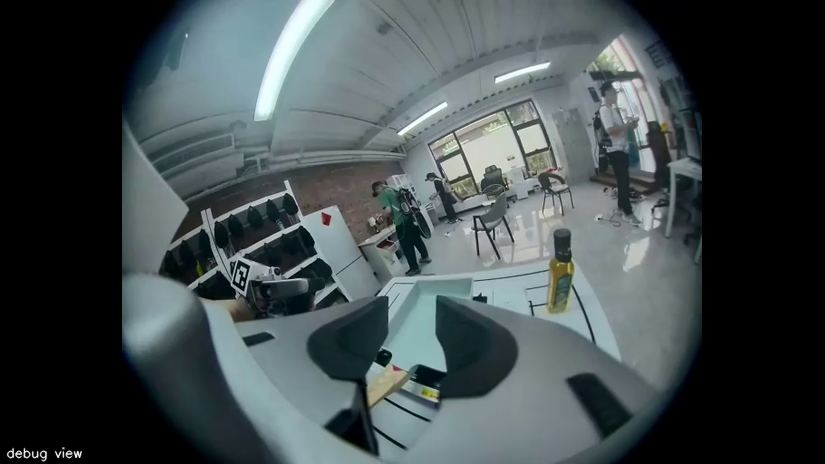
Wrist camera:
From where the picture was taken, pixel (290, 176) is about 183 cm away.
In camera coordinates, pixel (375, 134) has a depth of 262 cm.
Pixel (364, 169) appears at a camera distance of 330 cm.
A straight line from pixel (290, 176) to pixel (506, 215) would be 426 cm long.
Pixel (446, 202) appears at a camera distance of 354 cm.
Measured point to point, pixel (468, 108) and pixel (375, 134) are 275 cm apart.
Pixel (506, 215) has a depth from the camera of 257 cm.
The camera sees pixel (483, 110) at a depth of 286 cm.
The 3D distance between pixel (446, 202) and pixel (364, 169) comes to 234 cm.
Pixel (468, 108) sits 292 cm from the camera.
